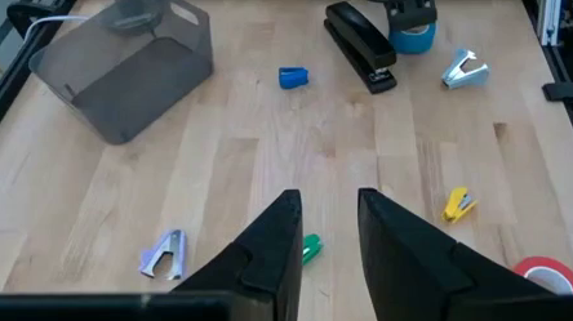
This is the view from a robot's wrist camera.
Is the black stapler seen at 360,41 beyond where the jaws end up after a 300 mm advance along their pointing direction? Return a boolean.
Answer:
true
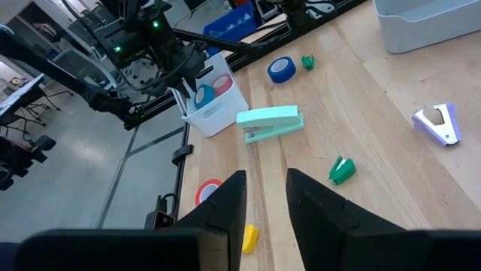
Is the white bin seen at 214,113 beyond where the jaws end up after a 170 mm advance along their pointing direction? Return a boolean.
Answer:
true
